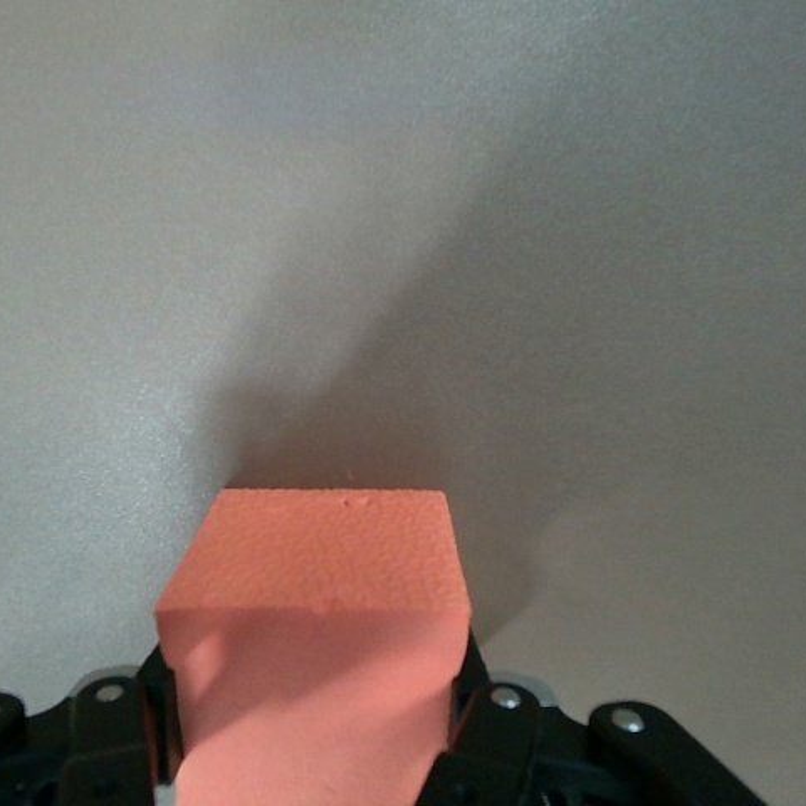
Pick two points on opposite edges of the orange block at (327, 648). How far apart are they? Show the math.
True size ≈ 5.6 cm
Opposite edges: (163, 648), (464, 648)
Apparent size = 464 − 163 = 301 px
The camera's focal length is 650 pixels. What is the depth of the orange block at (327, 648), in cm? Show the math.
Depth = focal length × true size / apparent size = 650 × 5.6 / 301 = 12.1 cm
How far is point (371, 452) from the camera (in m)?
0.174
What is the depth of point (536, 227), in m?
0.158
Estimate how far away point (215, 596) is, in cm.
12.2
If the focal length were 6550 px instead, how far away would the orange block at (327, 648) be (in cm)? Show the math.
Depth = focal length × true size / apparent size = 6550 × 5.6 / 301 = 121.9 cm
